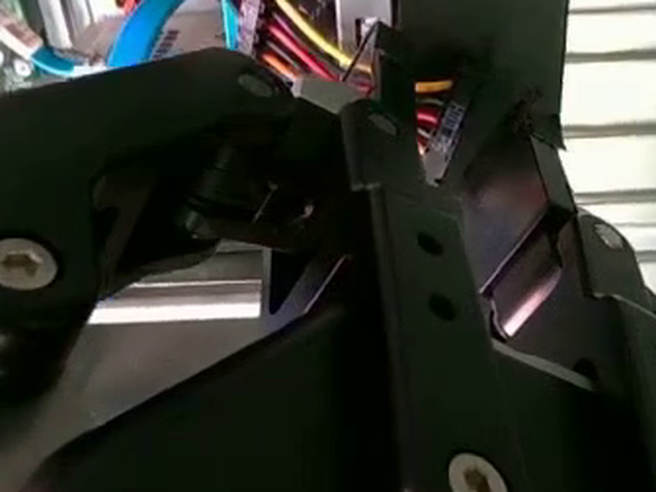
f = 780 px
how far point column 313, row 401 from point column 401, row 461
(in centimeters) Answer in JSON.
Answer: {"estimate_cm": 1.4}
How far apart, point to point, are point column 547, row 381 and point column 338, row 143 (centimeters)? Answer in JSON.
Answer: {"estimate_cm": 4.6}
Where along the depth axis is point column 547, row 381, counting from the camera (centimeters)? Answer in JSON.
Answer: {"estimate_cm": 9.2}
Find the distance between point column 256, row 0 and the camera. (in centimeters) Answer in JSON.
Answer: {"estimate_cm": 15.9}
